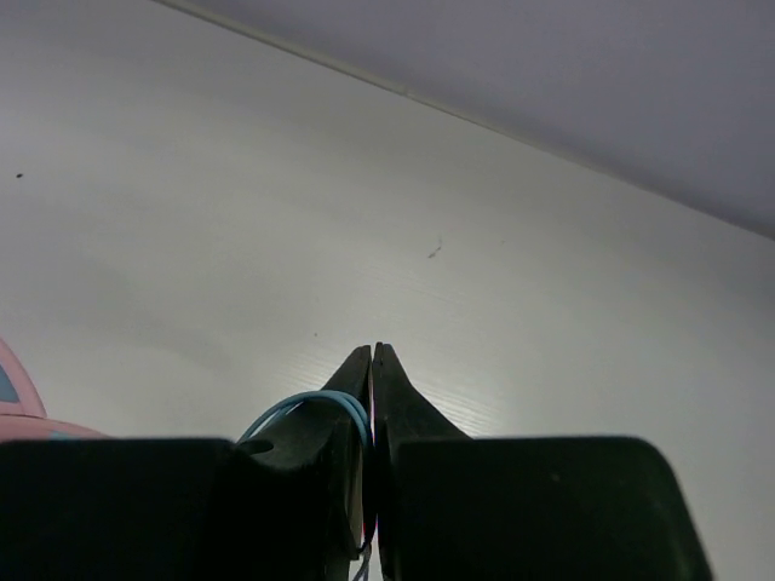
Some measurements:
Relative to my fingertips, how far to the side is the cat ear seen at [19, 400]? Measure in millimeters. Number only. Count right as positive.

-131

